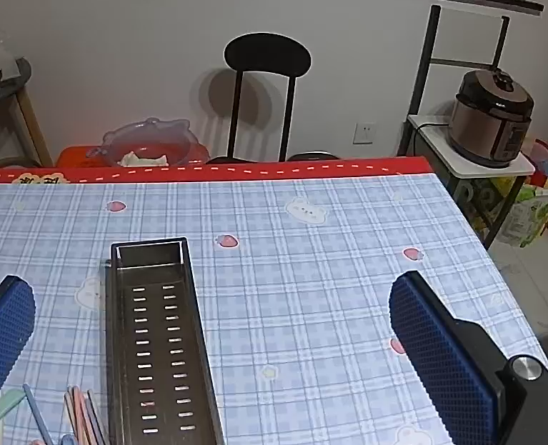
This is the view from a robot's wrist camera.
### closest to cam between the surface at <516, 337> and the surface at <4, 58>?
the surface at <516, 337>

### Please give distance of the surface at <158, 26> from the surface at <523, 111>.
approximately 119 cm

### Work out how far the surface at <158, 26> is from the camera's viewpoint.
approximately 121 cm

### Give me the depth of the surface at <313, 45>.
approximately 136 cm

### Give the depth of the surface at <16, 138> relative to the camera.
approximately 135 cm

### Give the depth of the surface at <450, 5> relative to the camera.
approximately 133 cm

### camera to the surface at <523, 111> distance pls
approximately 121 cm

